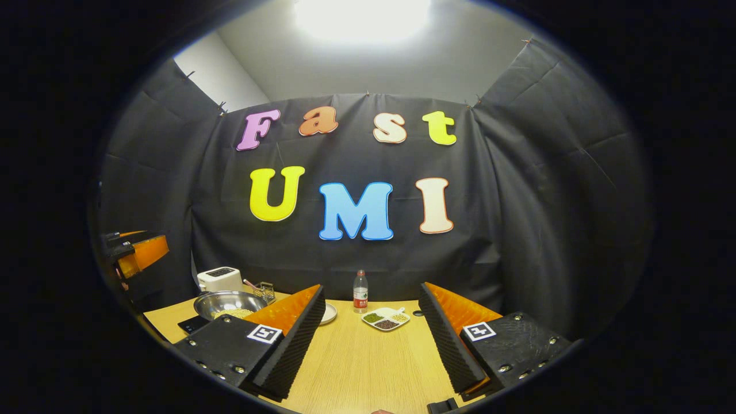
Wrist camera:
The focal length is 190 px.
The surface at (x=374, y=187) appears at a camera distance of 84.0cm.
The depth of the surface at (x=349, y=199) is 83.5cm.
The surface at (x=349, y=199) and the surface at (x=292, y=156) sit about 41.5cm from each other.
